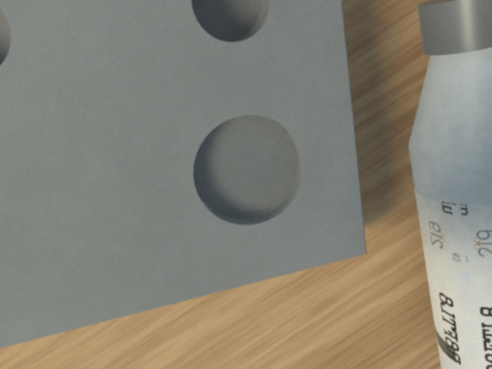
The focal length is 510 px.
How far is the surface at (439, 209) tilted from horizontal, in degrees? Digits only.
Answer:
72
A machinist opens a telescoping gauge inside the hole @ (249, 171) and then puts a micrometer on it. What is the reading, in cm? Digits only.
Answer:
3.2
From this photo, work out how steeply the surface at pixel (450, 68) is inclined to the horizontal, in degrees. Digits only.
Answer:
69
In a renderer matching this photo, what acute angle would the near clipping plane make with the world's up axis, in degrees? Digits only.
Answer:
71
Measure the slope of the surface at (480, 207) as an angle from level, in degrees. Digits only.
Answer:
40
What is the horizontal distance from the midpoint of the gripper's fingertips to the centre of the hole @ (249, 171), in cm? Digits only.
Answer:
3.7
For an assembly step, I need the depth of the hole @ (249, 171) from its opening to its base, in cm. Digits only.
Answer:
0.6
